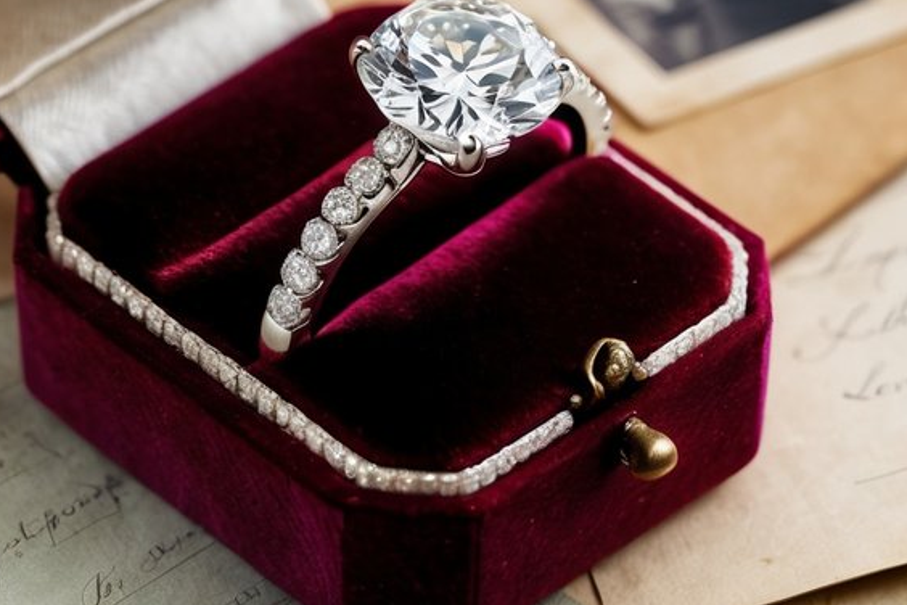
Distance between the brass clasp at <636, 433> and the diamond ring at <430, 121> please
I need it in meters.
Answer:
0.024 meters
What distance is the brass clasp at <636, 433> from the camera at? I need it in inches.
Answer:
8.7 inches
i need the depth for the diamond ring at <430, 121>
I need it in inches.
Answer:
8.4 inches
